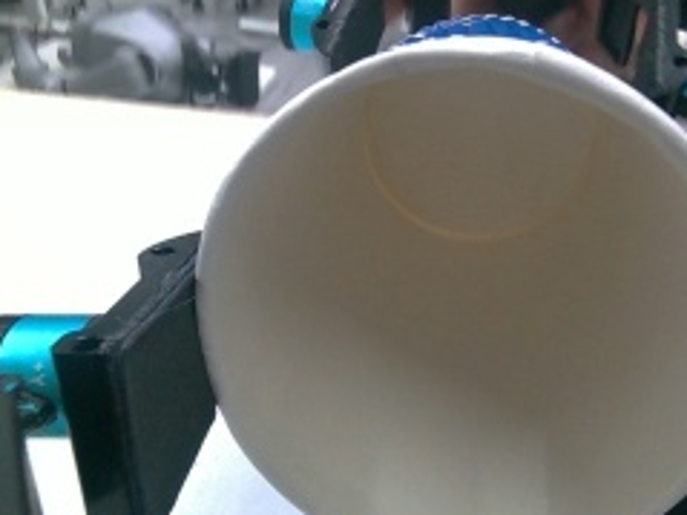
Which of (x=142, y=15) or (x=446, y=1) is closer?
(x=446, y=1)

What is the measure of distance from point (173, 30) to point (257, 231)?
2009 millimetres

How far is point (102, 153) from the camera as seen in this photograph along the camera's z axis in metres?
0.497

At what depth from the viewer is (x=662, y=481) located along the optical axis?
3.28 inches

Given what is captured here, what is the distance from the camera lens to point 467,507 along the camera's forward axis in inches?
3.79

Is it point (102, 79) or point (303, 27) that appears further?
point (102, 79)

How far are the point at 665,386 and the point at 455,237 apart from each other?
2.13 inches

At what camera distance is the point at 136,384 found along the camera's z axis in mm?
75

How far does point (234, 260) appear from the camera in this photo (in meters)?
0.093

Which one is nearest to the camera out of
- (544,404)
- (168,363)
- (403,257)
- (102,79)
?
(168,363)

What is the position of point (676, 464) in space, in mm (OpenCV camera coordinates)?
(46, 29, 82)

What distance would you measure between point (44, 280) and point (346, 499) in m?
0.322

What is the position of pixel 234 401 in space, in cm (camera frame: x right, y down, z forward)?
(-1.6, 2.1, 9.4)

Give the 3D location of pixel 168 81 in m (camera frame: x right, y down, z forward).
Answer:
(-0.507, -0.512, 1.857)

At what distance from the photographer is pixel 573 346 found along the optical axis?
0.106 m

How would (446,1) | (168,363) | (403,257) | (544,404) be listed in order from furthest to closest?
(446,1) > (403,257) > (544,404) > (168,363)

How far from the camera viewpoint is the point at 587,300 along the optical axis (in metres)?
0.105

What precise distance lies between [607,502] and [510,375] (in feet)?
0.099

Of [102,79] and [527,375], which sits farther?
[102,79]

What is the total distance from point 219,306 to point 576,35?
164 mm

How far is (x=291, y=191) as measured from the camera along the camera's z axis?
0.097 metres

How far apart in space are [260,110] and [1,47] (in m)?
0.965

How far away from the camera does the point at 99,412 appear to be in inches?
2.90
